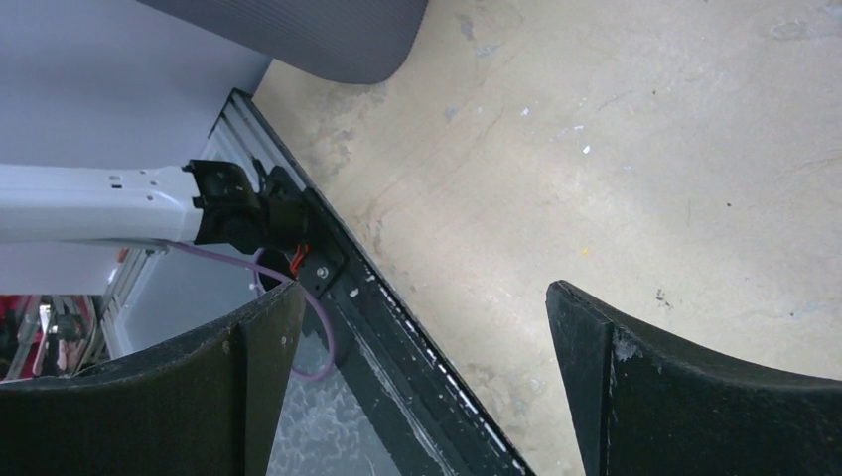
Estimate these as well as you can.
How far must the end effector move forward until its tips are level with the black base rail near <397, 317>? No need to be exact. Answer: 14cm from the fingertips.
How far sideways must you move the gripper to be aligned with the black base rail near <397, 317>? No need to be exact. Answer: About 3cm to the left.
